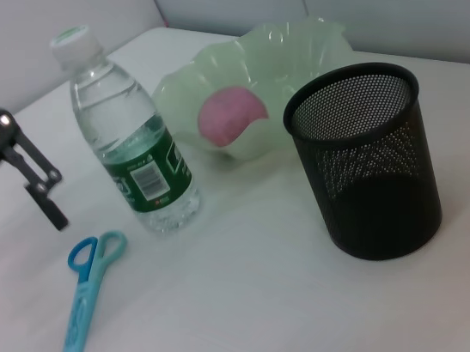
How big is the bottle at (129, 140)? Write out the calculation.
Physical span ≈ 17.9 cm
Edge pixels: (70, 29), (176, 227)
Span in pixels = sqrt((176 - 70)^2 + (227 - 29)^2) = 225 px
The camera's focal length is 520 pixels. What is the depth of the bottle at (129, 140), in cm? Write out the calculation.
Distance from the camera = focal length * physical span / span in pixels = 520 * 17.9 / 225 = 41.4 cm
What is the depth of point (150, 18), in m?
0.922
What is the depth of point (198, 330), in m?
0.349
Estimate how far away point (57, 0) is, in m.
0.818
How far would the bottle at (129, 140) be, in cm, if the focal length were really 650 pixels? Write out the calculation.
Distance from the camera = focal length * physical span / span in pixels = 650 * 17.9 / 225 = 51.7 cm
